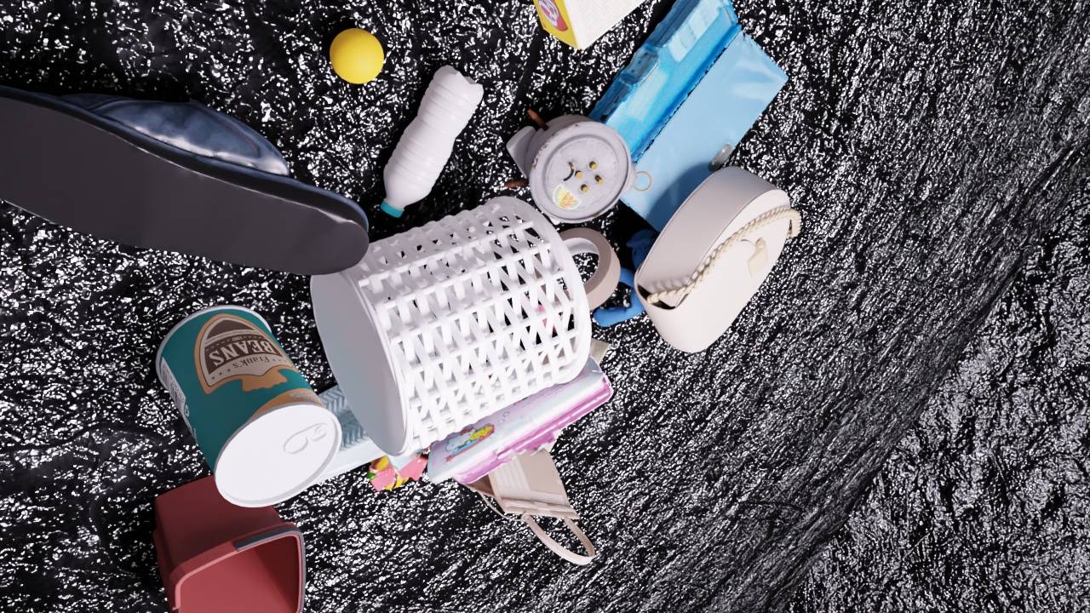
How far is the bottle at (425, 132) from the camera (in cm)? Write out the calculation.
Edges: (464, 76), (389, 214)
Physical size ≈ 13.7 cm
Size in the image = √((464 − 389)² + (214 − 76)²) = 157 px
Focal length ≈ 780 px
Depth = focal length × physical size ÷ size in the image = 780 × 13.7 ÷ 157 = 68.1 cm
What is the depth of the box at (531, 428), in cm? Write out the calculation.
Edges: (428, 478), (608, 379)
Physical size ≈ 21.2 cm
Size in the image = √((608 − 428)² + (478 − 379)²) = 205 px
Depth = focal length × physical size ÷ size in the image = 780 × 21.2 ÷ 205 = 80.7 cm
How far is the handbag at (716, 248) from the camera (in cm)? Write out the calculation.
Edges: (774, 184), (660, 336)
Physical size ≈ 22.5 cm
Size in the image = √((774 − 660)² + (336 − 184)²) = 190 px
Depth = focal length × physical size ÷ size in the image = 780 × 22.5 ÷ 190 = 92.4 cm
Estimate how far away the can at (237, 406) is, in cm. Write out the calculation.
Edges: (203, 309), (299, 493)
Physical size ≈ 17.2 cm
Size in the image = √((299 − 203)² + (493 − 309)²) = 208 px
Depth = focal length × physical size ÷ size in the image = 780 × 17.2 ÷ 208 = 64.5 cm
